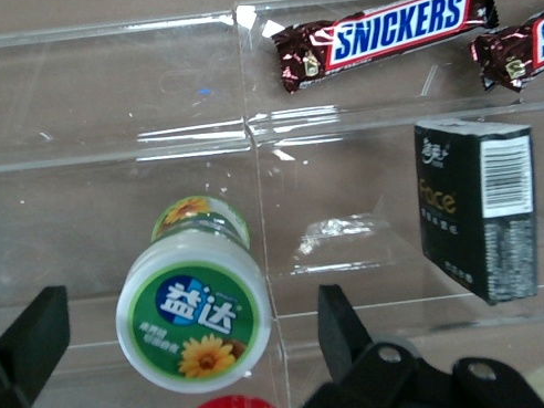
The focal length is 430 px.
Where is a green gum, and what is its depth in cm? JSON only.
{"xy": [194, 315], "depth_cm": 14.6}
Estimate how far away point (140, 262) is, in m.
0.150
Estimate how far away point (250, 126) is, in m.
0.309
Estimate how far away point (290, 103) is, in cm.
30.8
